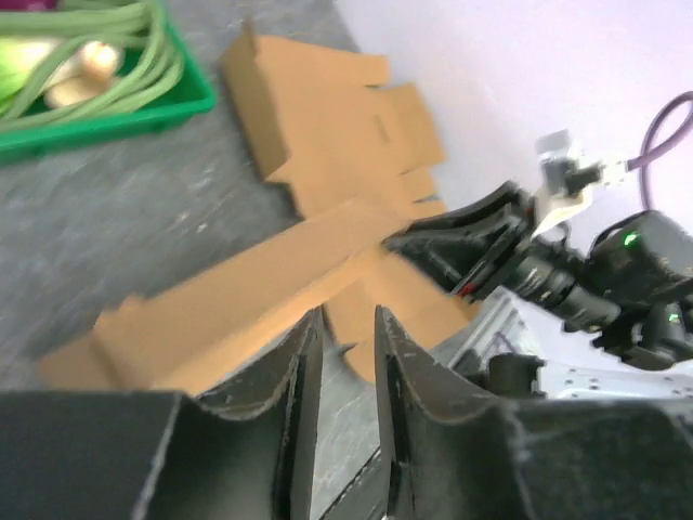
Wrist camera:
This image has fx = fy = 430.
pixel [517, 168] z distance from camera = 31.1 inches
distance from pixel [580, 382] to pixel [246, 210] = 18.9 inches
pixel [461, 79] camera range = 31.0 inches
